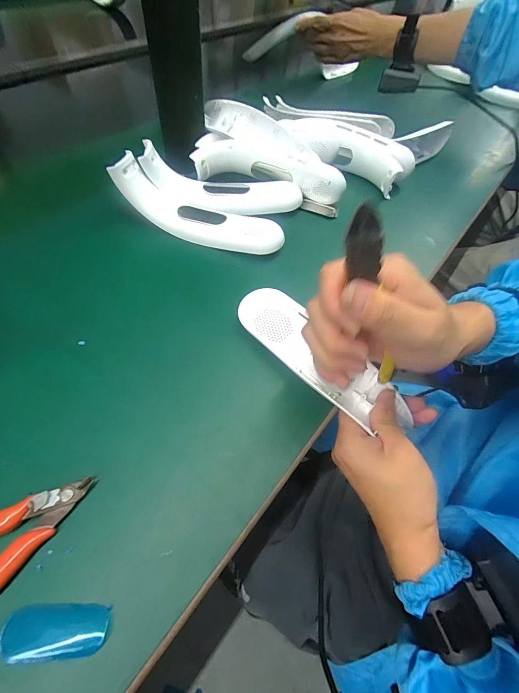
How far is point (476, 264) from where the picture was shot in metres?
0.77

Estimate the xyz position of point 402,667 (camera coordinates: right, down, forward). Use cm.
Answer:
(10.0, 22.5, 21.8)

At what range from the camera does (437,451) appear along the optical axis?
0.38 meters

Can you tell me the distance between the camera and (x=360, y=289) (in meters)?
0.17

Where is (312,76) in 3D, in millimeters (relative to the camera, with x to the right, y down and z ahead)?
(124, -634, 731)

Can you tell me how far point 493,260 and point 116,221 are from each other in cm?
84.5

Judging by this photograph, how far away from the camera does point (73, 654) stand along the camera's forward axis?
177 mm

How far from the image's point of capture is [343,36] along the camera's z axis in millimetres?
594

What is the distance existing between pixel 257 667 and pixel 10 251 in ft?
3.23

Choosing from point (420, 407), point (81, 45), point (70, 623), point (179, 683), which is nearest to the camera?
point (70, 623)

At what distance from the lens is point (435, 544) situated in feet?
0.75

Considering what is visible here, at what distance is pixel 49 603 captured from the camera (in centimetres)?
18.7

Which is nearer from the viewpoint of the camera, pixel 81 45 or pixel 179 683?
pixel 179 683

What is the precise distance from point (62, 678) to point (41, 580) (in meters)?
0.05

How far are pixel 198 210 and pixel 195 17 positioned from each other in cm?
18.9

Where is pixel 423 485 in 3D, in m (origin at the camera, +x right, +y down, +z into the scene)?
(0.125, 0.106, 0.237)

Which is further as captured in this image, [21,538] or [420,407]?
[420,407]

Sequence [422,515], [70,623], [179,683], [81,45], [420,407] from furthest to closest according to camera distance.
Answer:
[81,45], [179,683], [420,407], [422,515], [70,623]

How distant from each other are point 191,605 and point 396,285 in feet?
0.77

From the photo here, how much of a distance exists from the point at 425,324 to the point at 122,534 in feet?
0.77

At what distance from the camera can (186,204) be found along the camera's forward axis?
1.242 ft

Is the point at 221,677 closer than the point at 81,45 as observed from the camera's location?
Yes

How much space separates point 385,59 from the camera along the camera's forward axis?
58.5 centimetres
